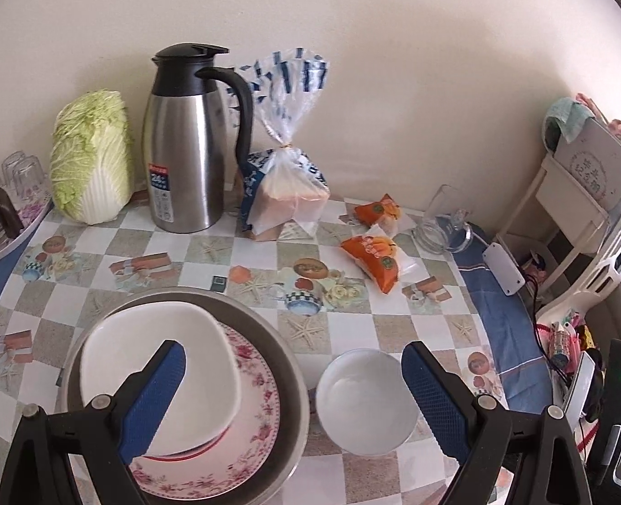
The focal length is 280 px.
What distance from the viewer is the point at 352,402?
0.892ft

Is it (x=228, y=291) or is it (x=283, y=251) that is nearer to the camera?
(x=228, y=291)

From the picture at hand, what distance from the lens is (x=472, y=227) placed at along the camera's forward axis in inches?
24.86

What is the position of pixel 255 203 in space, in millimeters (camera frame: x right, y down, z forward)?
(-73, -67, 366)

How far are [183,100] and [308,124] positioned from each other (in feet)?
0.755

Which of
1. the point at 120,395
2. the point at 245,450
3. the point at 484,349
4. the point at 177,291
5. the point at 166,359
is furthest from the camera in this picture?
the point at 484,349

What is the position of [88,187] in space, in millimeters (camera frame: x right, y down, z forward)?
(-308, -97, 293)

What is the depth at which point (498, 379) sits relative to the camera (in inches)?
13.44

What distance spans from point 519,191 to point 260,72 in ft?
2.214

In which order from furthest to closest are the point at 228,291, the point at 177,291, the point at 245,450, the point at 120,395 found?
the point at 228,291 → the point at 177,291 → the point at 245,450 → the point at 120,395

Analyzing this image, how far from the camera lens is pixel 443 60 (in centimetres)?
36.4

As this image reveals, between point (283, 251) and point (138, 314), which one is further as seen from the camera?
point (283, 251)

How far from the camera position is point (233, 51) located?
339mm

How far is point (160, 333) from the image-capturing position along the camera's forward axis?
177 millimetres

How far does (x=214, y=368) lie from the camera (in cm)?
16.6

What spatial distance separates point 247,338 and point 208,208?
0.225 meters

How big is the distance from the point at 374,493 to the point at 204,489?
0.590 ft

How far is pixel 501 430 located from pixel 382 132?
1.657ft

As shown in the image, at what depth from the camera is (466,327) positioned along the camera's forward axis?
399mm

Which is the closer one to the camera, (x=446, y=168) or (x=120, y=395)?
(x=120, y=395)

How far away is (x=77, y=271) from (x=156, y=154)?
0.207m

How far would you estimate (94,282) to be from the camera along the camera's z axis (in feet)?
0.980

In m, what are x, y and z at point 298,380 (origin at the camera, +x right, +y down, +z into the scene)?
(-0.010, 0.118, 0.238)
